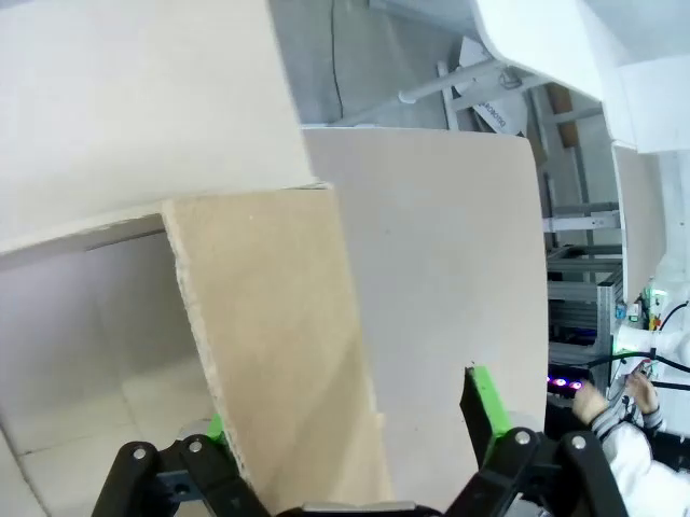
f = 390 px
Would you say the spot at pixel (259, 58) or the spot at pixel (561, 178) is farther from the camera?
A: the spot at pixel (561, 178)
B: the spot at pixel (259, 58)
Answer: A
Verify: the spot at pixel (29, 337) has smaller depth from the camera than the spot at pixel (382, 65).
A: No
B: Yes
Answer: B
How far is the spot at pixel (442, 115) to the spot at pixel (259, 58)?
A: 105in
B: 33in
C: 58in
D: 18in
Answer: C
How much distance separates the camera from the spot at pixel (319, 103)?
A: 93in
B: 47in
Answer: B
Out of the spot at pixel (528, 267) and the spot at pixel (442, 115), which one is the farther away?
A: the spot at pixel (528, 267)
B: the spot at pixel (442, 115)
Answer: B
